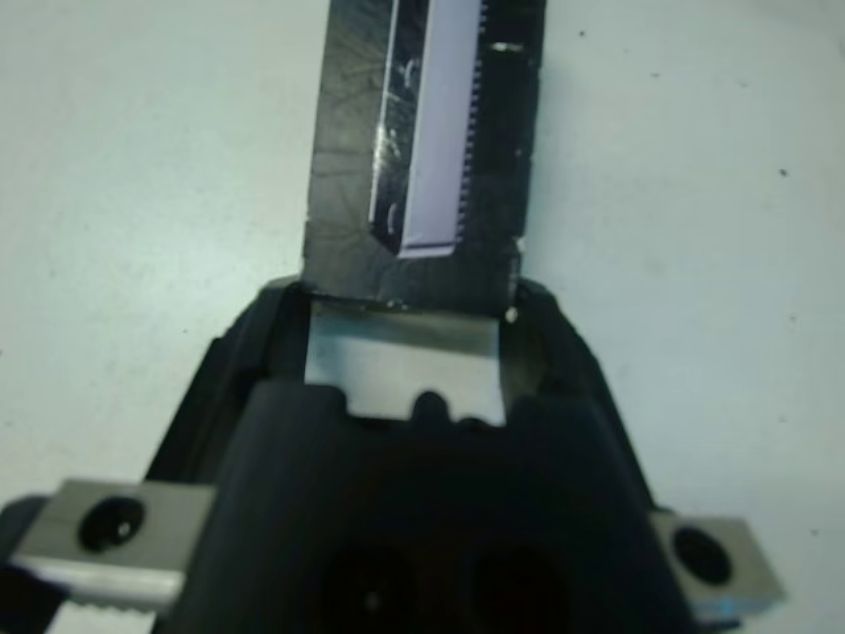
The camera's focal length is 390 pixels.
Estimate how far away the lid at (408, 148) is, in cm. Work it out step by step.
Real size ≈ 5.4 cm
Opposite edges: (316, 140), (529, 160)
Apparent size = √((529 − 316)² + (160 − 140)²) = 214 px
Distance = focal length × real size ÷ apparent size = 390 × 5.4 ÷ 214 = 9.8 cm
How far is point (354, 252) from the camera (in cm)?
9.7
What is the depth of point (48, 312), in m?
0.12
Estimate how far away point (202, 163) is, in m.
0.13
